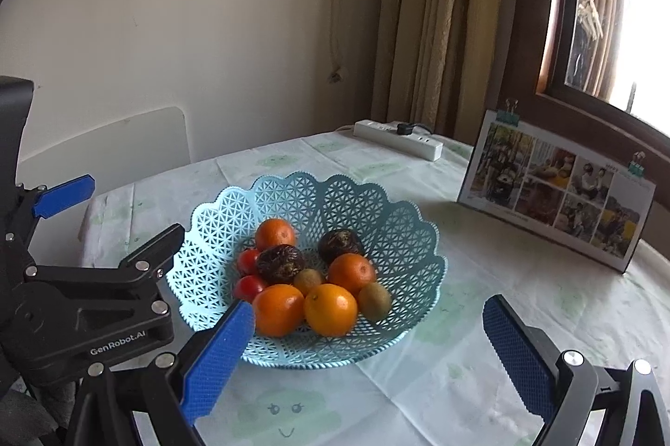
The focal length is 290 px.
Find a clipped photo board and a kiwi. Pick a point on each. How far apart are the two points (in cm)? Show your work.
Clipped photo board: pixel (527, 176), depth ~ 34.4 cm
Kiwi: pixel (375, 300), depth ~ 19.5 cm
Difference in the image plane ~ 24.0 cm
Depth difference = 34.4 - 19.5 = 14.9 cm
Distance = sqrt(difference in the image plane**2 + depth difference**2) = sqrt(24.0**2 + 14.9**2) = 28.2 cm
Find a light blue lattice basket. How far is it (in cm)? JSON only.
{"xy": [400, 243], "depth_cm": 25.9}
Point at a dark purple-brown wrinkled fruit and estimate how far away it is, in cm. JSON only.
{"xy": [277, 264], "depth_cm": 20.8}
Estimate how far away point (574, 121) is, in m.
0.593
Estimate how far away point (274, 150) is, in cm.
48.7
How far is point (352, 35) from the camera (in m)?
0.760
